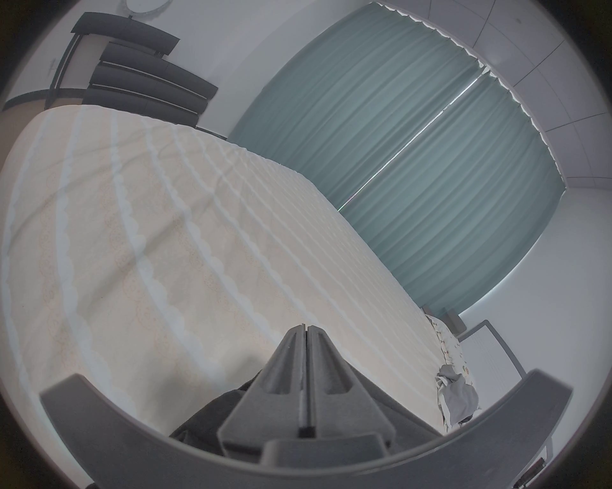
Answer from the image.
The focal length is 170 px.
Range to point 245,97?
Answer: Point 245,97 has a depth from the camera of 141.0 cm.
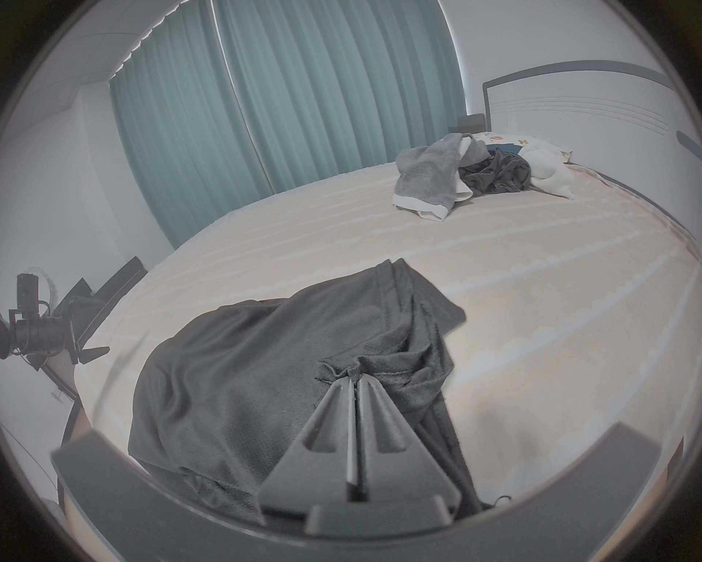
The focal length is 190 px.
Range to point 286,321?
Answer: Point 286,321 has a depth from the camera of 15.0 cm.
